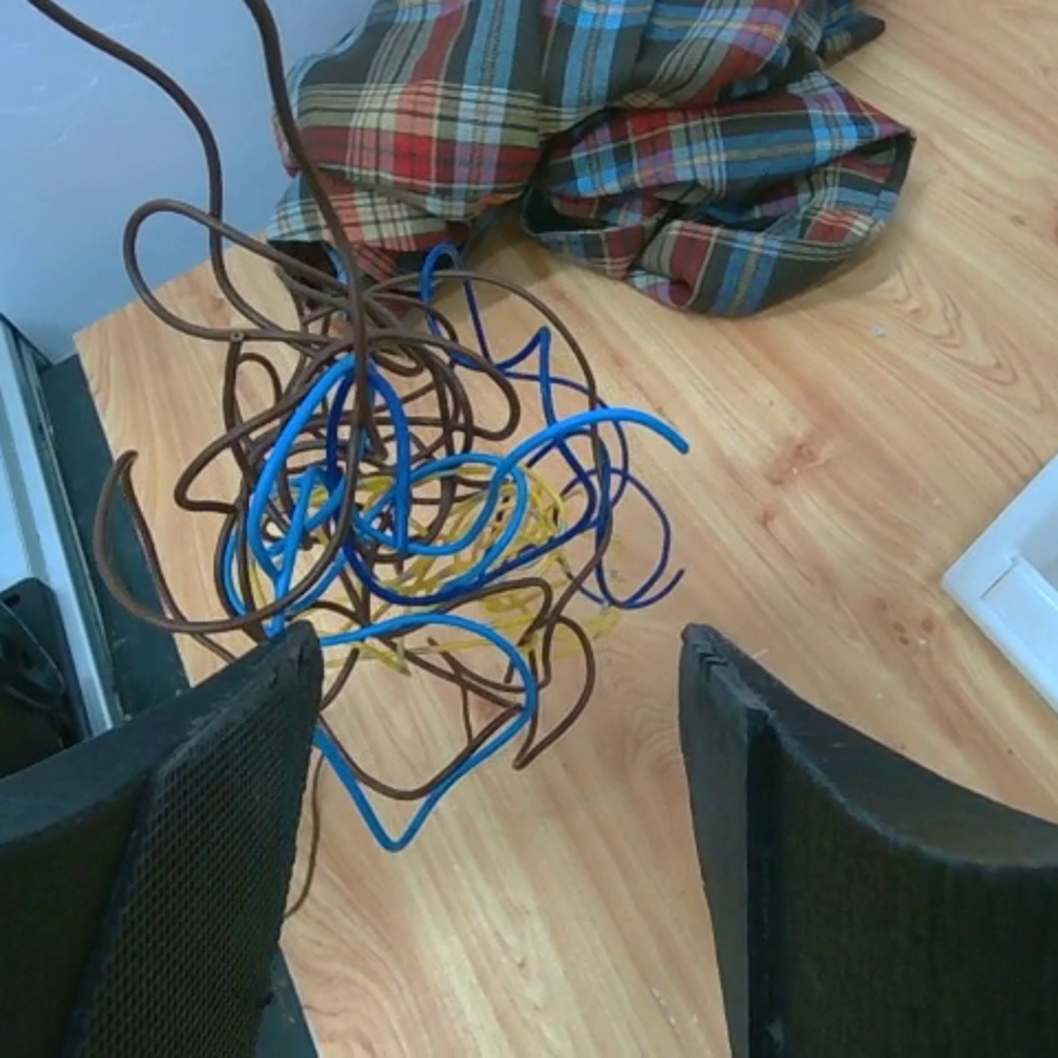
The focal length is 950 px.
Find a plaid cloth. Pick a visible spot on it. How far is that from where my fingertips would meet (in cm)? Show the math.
Where the fingertips would meet: at (502, 648), depth ≈ 14.9 cm
Plaid cloth: at (642, 120), depth ≈ 45.4 cm
Forward = object depth - fingertip depth = 45.4 - 14.9 = 30.5 cm
Right of the fingertips ≈ 5.5 cm
Down from the fingertips ≈ -21.3 cm
Straight-line distance = √(forward² + right² + down²) = √(30.5² + 5.5² + (-21.3)²) = 37.6 cm
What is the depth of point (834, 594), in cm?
38.5
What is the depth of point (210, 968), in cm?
9.6
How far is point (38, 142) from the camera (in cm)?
52.4
